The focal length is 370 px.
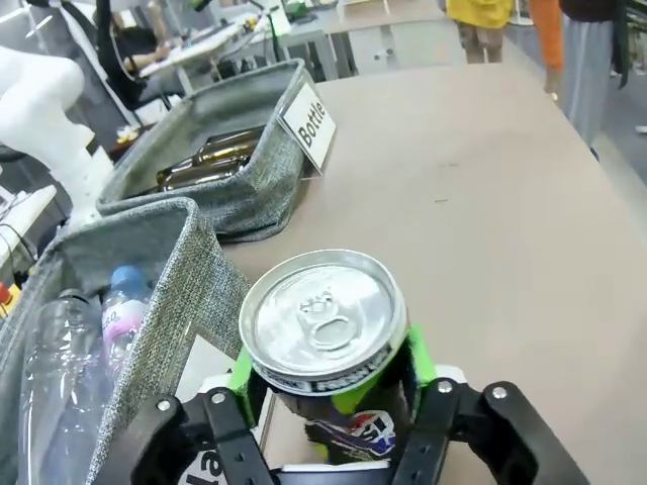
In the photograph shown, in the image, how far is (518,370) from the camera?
201mm

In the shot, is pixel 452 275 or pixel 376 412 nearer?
pixel 376 412

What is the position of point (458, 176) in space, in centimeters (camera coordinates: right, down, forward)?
(13.4, -7.4, 34.5)

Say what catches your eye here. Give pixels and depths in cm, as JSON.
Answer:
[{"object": "can", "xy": [324, 338], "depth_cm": 10.9}]

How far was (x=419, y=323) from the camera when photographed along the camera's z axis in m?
0.25

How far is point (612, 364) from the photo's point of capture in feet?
0.58

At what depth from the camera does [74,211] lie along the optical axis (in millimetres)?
635

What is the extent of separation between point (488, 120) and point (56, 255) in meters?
0.51

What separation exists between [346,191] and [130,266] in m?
0.22

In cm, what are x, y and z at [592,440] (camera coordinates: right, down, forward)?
(15.6, 11.0, 15.2)

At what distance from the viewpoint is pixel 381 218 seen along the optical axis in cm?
33.2

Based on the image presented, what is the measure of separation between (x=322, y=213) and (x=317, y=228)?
0.02m

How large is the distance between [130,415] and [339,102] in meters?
0.52

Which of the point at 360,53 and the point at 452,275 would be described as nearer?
the point at 452,275

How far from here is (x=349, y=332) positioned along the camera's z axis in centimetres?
10.9

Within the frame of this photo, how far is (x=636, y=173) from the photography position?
1338 millimetres

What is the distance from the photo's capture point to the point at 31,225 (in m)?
0.74
